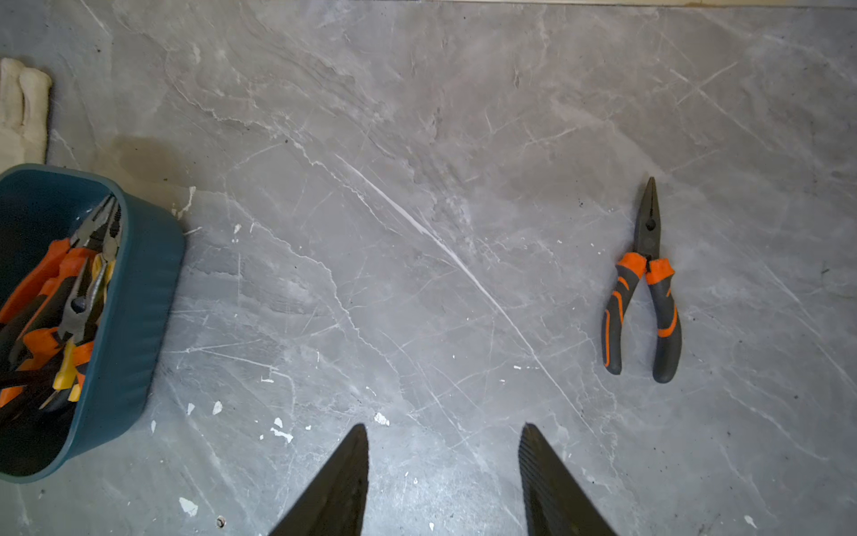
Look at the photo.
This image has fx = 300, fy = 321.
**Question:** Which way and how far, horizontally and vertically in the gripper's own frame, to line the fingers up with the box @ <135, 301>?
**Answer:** 273 mm left, then 57 mm down.

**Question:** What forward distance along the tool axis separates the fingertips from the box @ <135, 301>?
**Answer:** About 164 mm.

